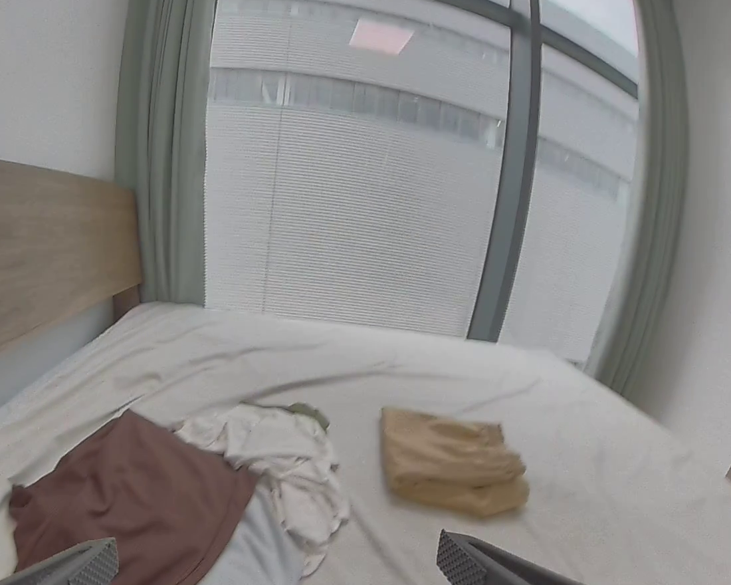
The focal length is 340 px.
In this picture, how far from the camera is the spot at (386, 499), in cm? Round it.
About 47 cm.
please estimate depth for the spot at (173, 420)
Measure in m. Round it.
About 0.48 m.
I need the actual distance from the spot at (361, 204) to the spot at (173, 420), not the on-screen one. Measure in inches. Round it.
About 49 in.
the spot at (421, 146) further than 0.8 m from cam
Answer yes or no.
Yes.
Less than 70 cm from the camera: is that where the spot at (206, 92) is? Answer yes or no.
No.
